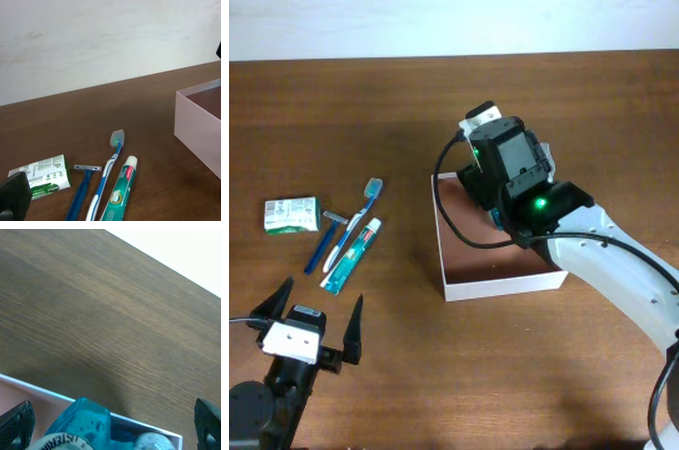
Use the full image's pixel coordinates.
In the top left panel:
Q: Assess if the surface at (0, 90) is at a larger distance from the camera than the surface at (78, 189).
A: yes
Q: Which one is farther, camera-wise: the surface at (43, 175) or the surface at (26, 18)?
A: the surface at (26, 18)
Q: Camera distance of the surface at (135, 62)?
A: 625 mm
Q: Could you estimate how far the surface at (55, 205) is from the camera?
A: 284 mm
Q: Need depth of the surface at (61, 183) from the camera.
A: 294 mm
Q: How far is the surface at (0, 90) to the surface at (135, 62)?
A: 398 mm
